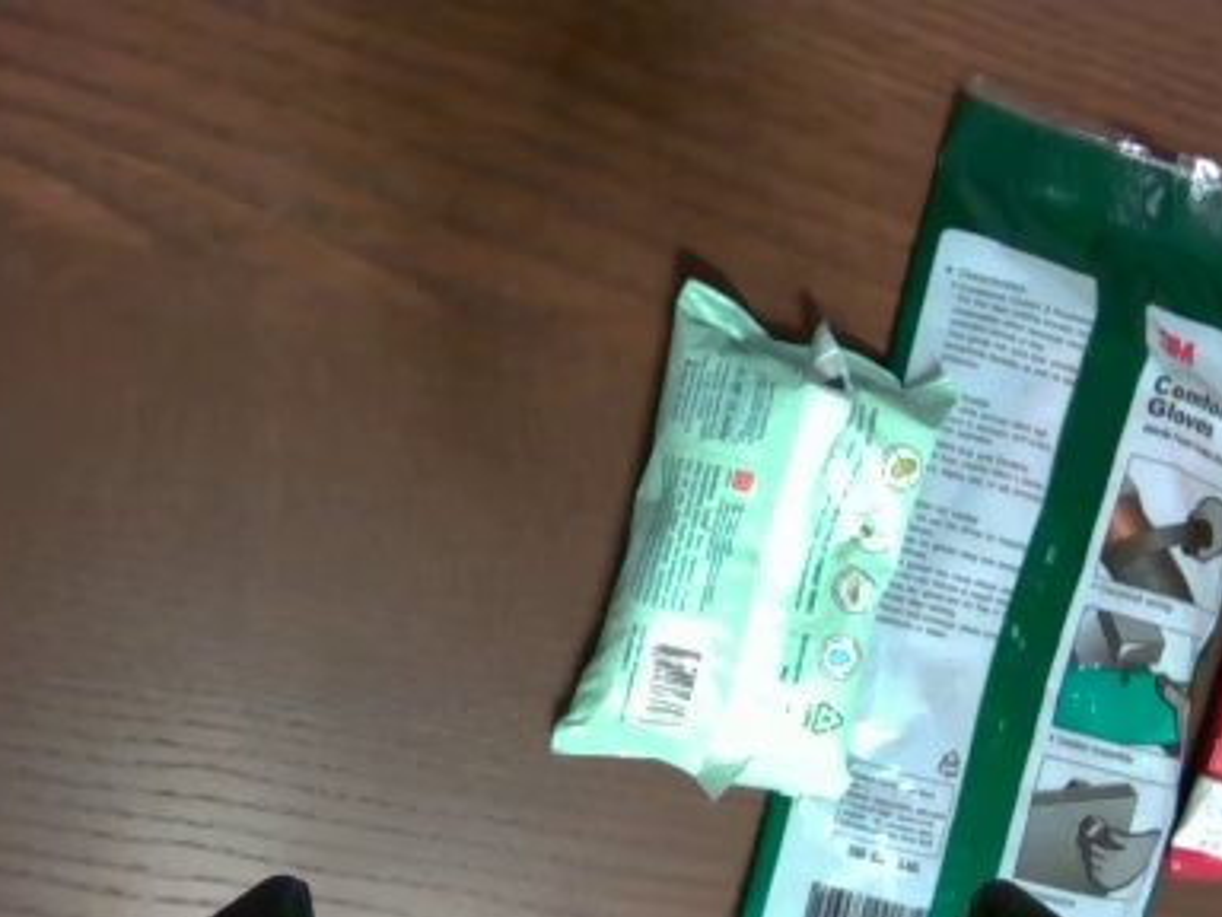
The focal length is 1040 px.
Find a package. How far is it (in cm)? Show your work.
Pixel: (723, 679)
Opposite edges: (696, 774), (823, 327)
Span in pixels = sqrt((823 - 696)^2 + (774 - 327)^2) = 465 px
True span ≈ 12.7 cm
Depth = focal length * true span / span in pixels = 1040 * 12.7 / 465 = 28.4 cm
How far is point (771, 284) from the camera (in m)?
0.30
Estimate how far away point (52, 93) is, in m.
0.26
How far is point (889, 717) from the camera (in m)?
0.30
